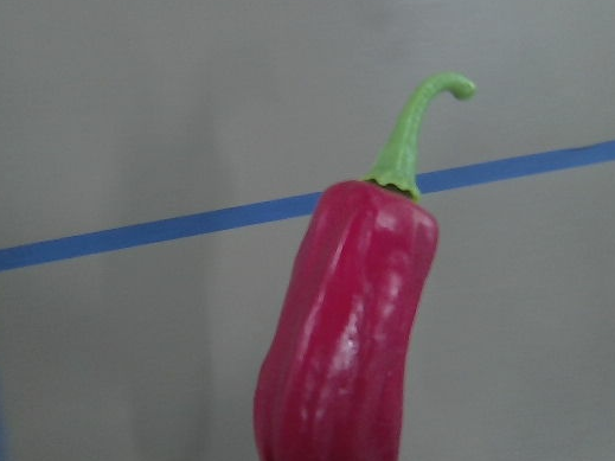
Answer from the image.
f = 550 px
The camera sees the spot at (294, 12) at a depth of 27.3 cm.
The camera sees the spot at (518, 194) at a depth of 27.1 cm.
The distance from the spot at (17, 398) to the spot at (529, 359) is 23.3 cm.
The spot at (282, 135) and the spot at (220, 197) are 4.2 cm apart.
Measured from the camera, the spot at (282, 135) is 26.4 cm away.
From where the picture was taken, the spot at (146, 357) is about 24.7 cm away.
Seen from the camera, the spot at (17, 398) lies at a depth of 24.0 cm.
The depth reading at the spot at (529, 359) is 26.1 cm.
